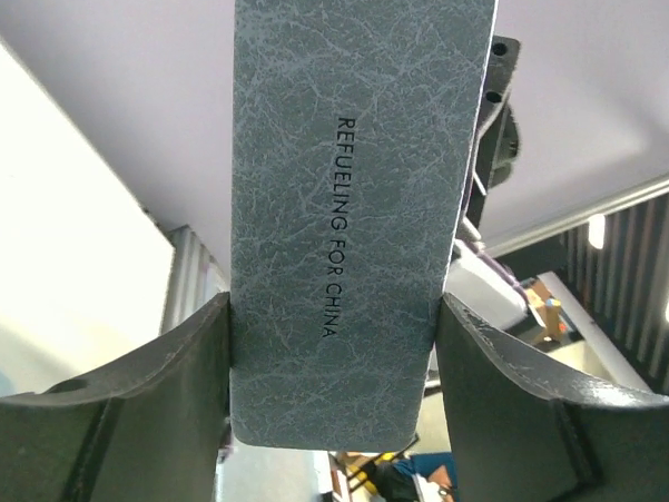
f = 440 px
Q: Along the viewing direction, how far away is the spot at (540, 461)?
A: 0.2 ft
Q: Can you tell how far the spot at (622, 284) is from the camera?
A: 11.7 ft
Q: The spot at (628, 286) — depth?
A: 11.5 ft
Q: distance from camera to the spot at (485, 440)?
A: 0.3 ft
Q: Does the spot at (611, 337) fall at a range of less than 16 ft from the camera? Reply YES or NO.
A: YES
Q: Guess how far the spot at (78, 25) is from the lens.
A: 1.8 ft
